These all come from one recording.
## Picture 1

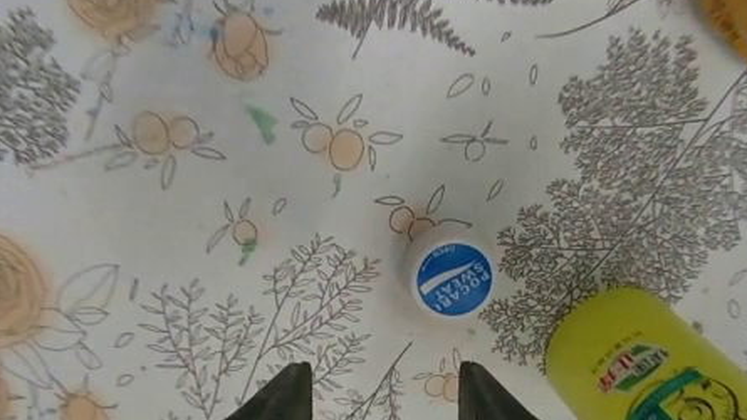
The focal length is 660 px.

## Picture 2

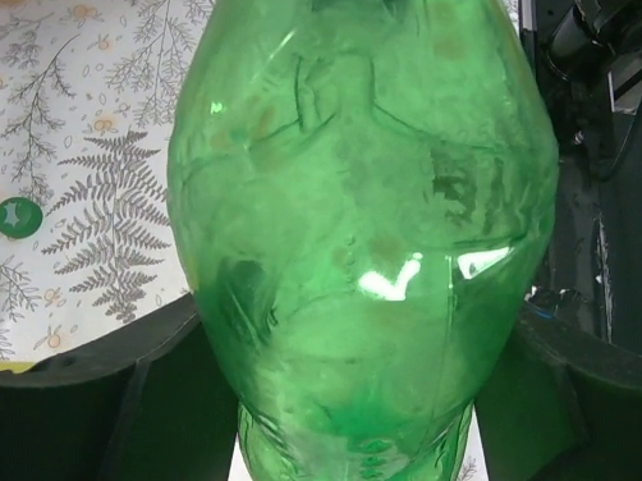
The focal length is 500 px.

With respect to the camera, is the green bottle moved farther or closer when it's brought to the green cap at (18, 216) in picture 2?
Farther
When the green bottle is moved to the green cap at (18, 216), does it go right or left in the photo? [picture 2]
Left
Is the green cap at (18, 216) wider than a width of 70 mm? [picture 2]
No
